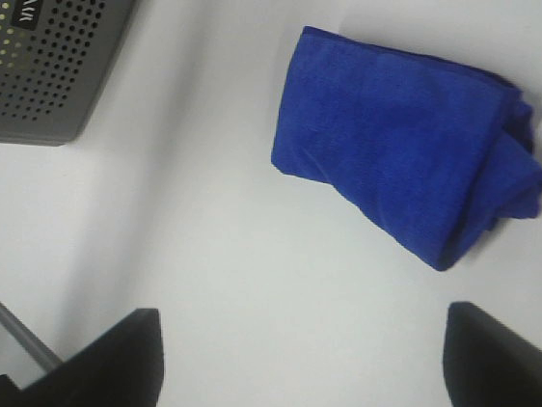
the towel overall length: 7 inches.
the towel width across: 4 inches.
